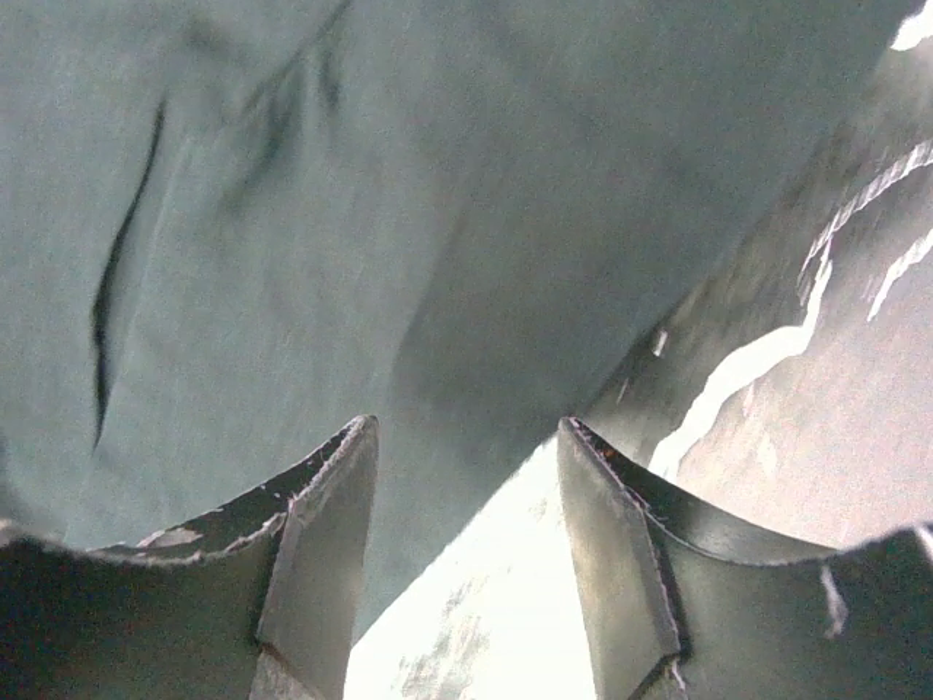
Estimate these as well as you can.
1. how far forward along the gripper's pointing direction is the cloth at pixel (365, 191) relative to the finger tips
5 centimetres
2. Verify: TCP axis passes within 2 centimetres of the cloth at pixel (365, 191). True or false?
false
